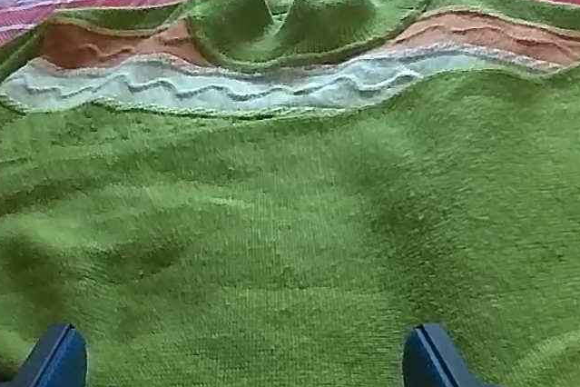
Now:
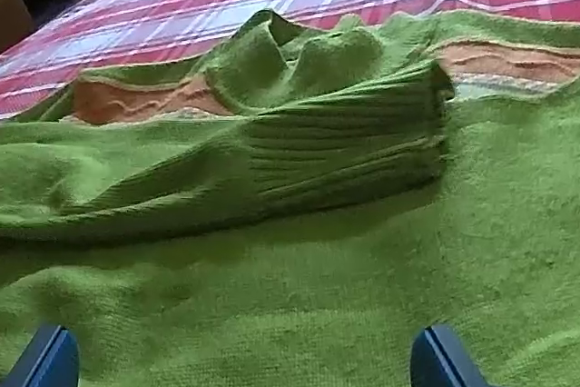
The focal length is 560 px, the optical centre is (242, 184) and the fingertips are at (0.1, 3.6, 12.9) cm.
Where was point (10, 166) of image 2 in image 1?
out of view
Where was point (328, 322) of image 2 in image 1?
[326, 303]
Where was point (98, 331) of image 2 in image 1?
[71, 296]
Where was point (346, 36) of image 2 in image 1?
out of view
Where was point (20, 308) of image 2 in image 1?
out of view
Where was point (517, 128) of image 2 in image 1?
[521, 107]
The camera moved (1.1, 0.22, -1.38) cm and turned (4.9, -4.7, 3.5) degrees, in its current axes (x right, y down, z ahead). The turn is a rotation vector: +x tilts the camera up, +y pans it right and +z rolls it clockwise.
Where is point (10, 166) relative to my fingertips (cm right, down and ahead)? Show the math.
Same point in image 1: out of view, so can't triangulate
Depth ≈ 27.6 cm
Right of the camera ≈ -12.2 cm
Down from the camera ≈ -0.9 cm
From the fingertips = (right, down, depth) - fingertips = (-12.2, -0.9, 27.6) - (0.1, 3.6, 12.9) = (-12.3, -4.5, 14.7) cm
Between the fingers? no
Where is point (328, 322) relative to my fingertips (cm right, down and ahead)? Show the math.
Same point in image 1: (326, 303)
Lens distortion: small
With the camera's turn undone = (326, 303) rotated by (-4.9, 4.7, -3.5) degrees = (385, 349)
Disparity in x = 385 - 328 = 57 px
Pixels from centre = 385 - 242 = 143 px
Depth = (focal length × move right - pixels from centre × move ahead) / disparity = (560 × 1.1 - 143 × (-1.38)) / 57 = (616 - (-197.34)) / 57 = 813.34 / 57 = 14.3 cm
Right of the camera = (x - centre x) × depth / focal length = (328 - 242) × 14.3 / 560 = 2.2 cm
Down from the camera = (y - centre y) × depth / focal length = (322 - 184) × 14.3 / 560 = 3.5 cm
From the fingertips = (right, down, depth) - fingertips = (2.2, 3.5, 14.3) - (0.1, 3.6, 12.9) = (2.1, -0.1, 1.4) cm
Between the fingers? maybe
